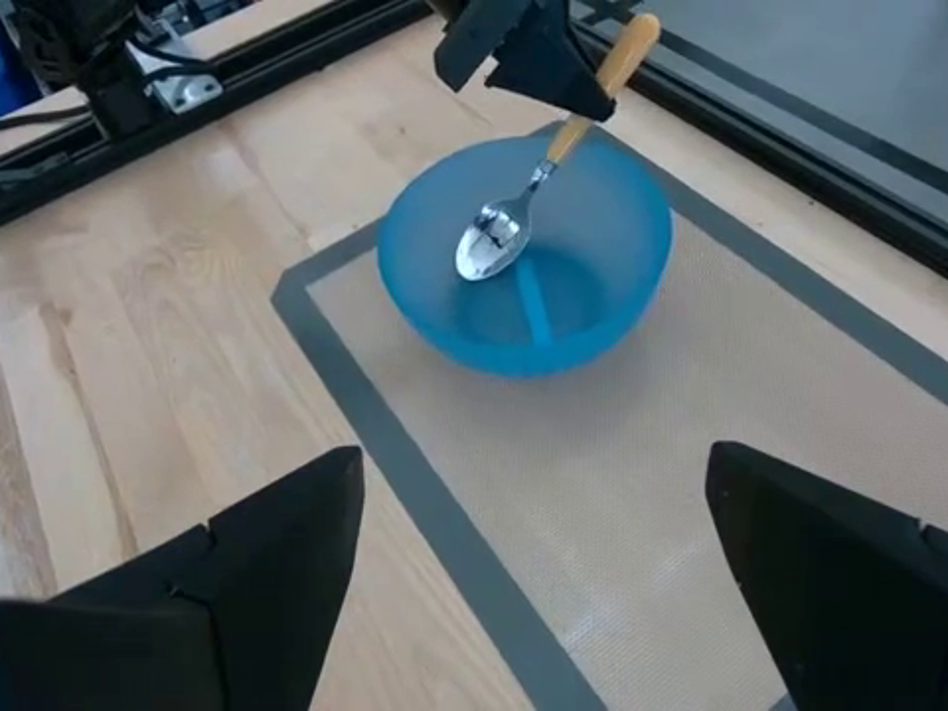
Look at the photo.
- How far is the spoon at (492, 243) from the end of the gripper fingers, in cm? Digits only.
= 33.9
